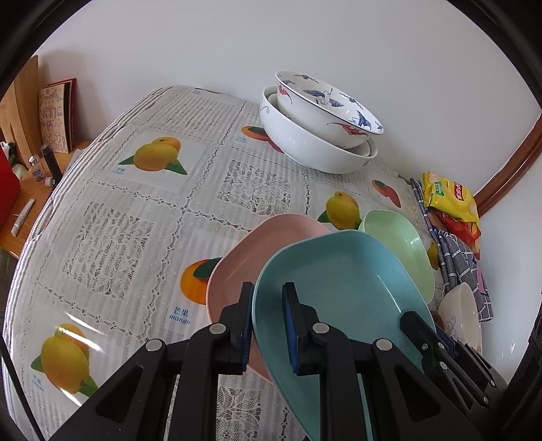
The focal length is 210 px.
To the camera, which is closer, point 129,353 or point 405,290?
point 129,353

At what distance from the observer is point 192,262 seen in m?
0.17

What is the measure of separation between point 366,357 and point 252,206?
18.1 cm

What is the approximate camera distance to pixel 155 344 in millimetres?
63

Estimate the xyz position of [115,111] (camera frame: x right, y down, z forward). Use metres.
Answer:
(-0.379, -0.308, 0.342)

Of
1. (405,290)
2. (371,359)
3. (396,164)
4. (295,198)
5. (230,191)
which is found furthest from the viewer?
(396,164)

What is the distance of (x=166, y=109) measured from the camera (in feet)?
0.86

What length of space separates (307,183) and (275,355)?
0.22 m

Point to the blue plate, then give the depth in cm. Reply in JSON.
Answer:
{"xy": [346, 281], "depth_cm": 15.1}

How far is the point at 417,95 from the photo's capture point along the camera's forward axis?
0.930 feet

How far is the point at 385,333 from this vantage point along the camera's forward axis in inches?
5.33

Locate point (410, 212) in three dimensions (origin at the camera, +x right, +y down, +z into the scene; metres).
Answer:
(0.301, -0.050, 0.362)

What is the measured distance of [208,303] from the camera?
0.14 meters

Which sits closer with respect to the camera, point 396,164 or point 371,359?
point 371,359

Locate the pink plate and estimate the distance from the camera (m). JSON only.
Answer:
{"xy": [251, 251], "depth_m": 0.173}

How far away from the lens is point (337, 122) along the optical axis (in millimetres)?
211

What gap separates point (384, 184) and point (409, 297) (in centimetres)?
30.1

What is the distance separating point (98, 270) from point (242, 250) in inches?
5.08

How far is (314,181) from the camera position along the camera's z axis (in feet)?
0.91
